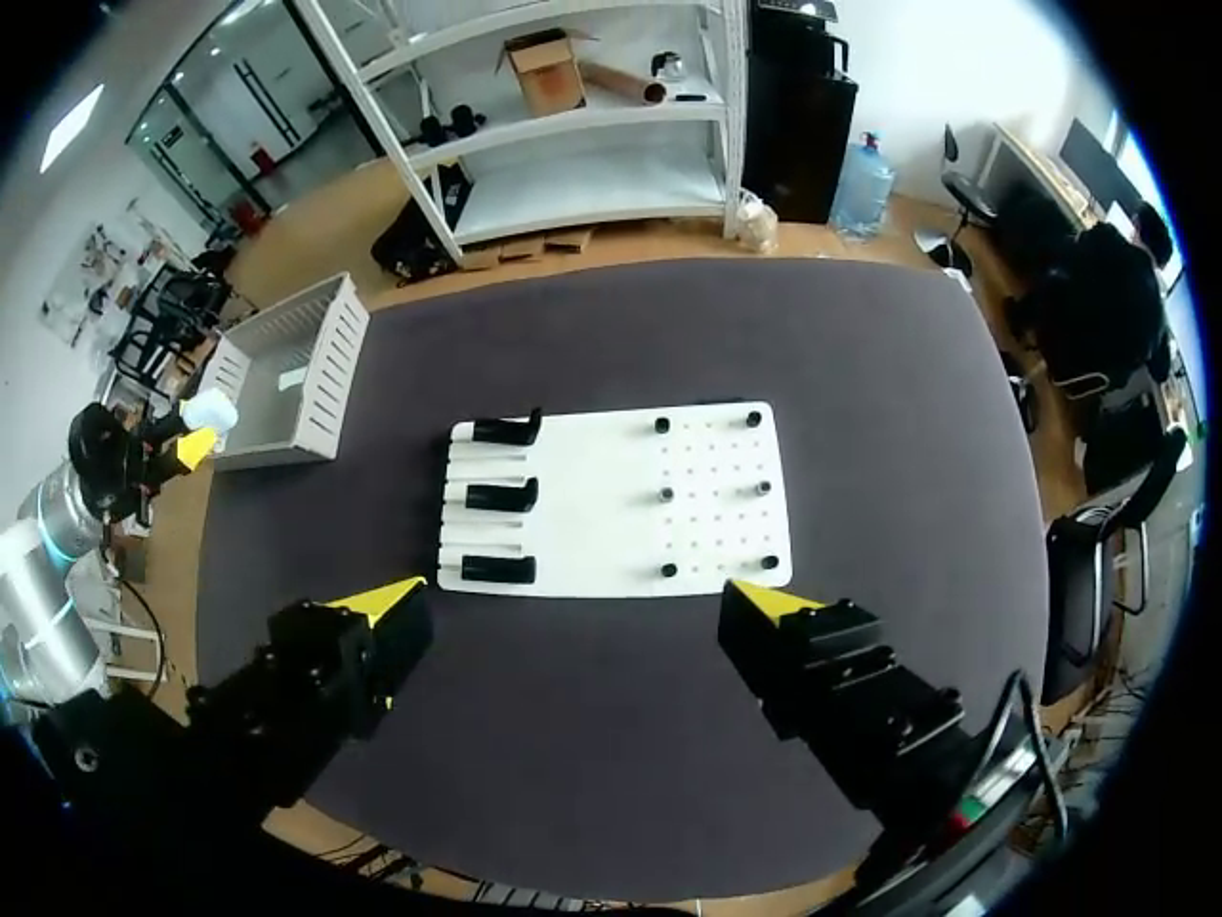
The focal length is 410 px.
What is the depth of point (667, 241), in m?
1.42
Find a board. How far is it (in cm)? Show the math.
Pixel: (611, 501)
Opposite edges: (603, 411), (617, 597)
Span in pixels = √((617 − 603)² + (597 − 411)²) = 187 px
Actual span ≈ 15.9 cm
Distance = focal length × actual span ÷ span in pixels = 410 × 15.9 ÷ 187 = 34.9 cm
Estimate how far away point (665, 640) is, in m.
0.28
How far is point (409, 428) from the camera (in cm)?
40.0
